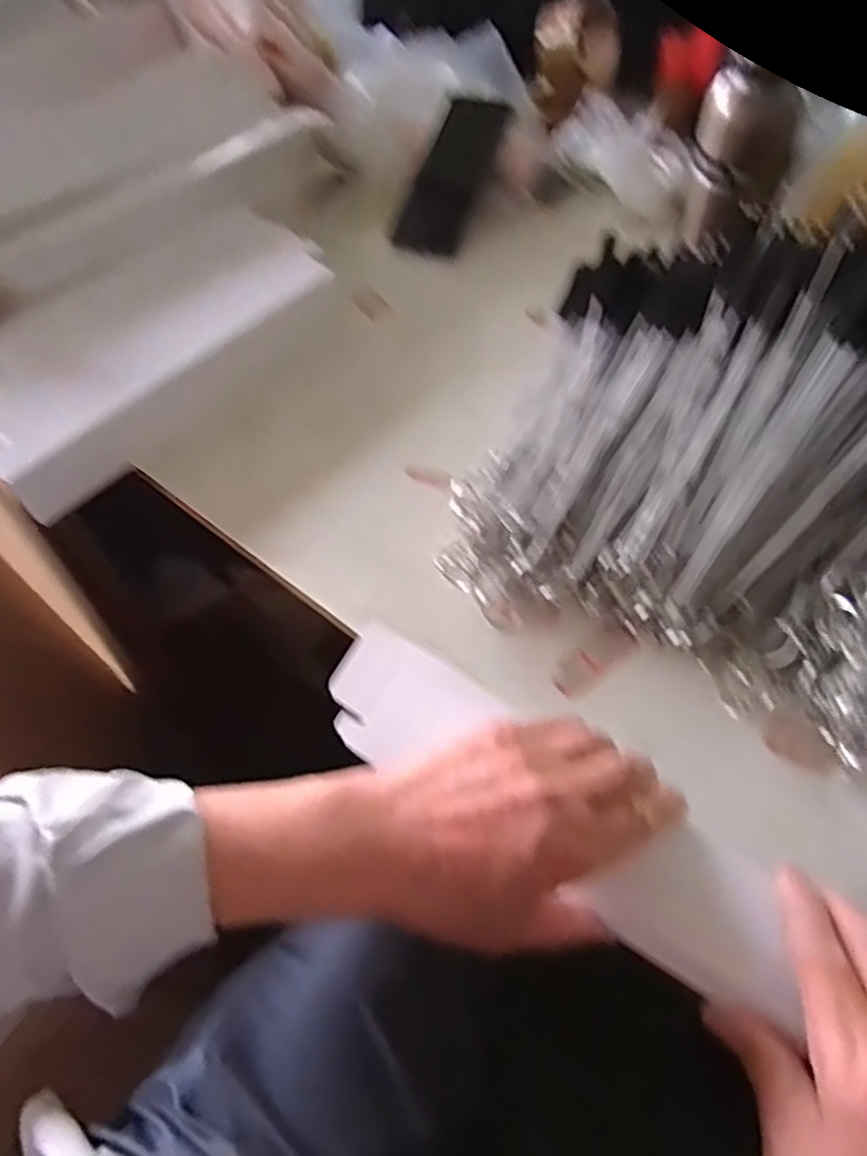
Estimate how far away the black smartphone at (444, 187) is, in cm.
69.0
